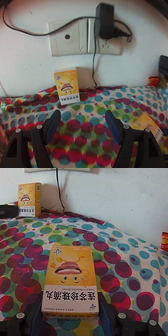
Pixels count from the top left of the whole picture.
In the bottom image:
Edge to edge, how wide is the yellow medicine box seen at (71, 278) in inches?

about 1.9 inches

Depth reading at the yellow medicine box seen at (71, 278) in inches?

about 4.2 inches

